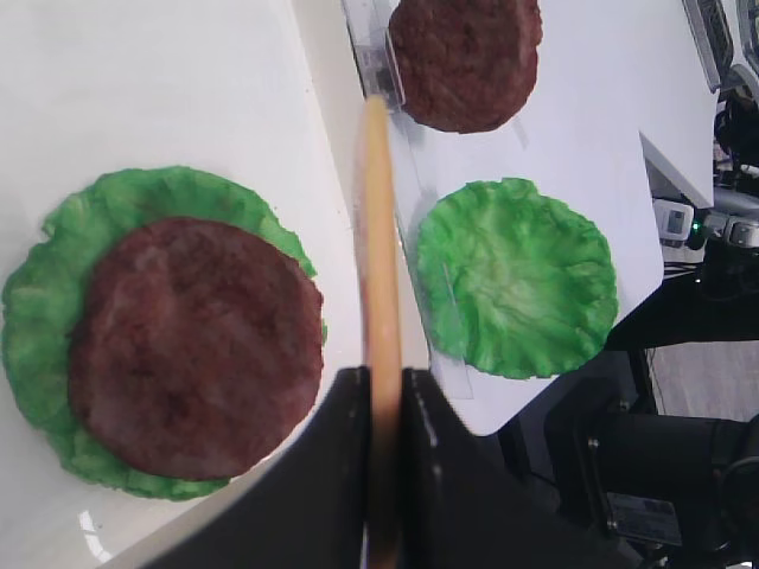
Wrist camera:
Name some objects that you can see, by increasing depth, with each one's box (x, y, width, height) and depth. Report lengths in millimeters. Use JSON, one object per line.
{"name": "green lettuce leaf", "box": [1, 167, 314, 333], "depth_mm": 179}
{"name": "brown meat patty", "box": [69, 218, 254, 262], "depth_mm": 192}
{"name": "white tray", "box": [0, 0, 361, 569], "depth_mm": 216}
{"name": "brown meat patty", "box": [389, 0, 153, 133], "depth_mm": 300}
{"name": "green lettuce leaf", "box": [416, 179, 202, 200], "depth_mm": 324}
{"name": "white tray", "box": [343, 0, 320, 435], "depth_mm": 522}

